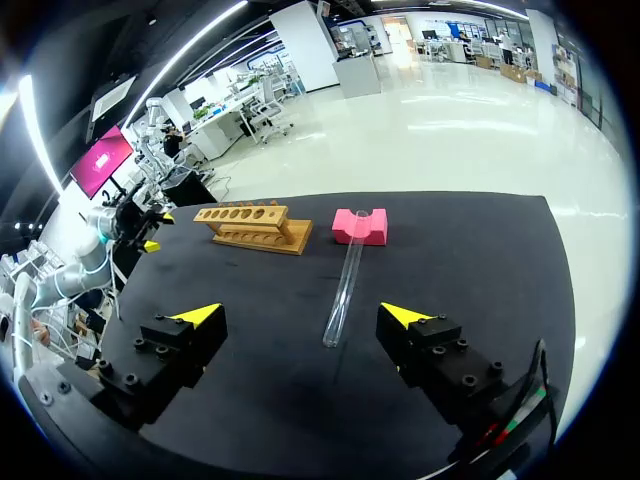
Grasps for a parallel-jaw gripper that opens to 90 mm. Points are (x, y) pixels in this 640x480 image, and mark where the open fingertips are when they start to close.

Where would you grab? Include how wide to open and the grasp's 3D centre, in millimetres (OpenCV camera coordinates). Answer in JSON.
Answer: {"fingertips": [[358, 251], [366, 209]], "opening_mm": 86, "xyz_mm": [89, -6, 331]}

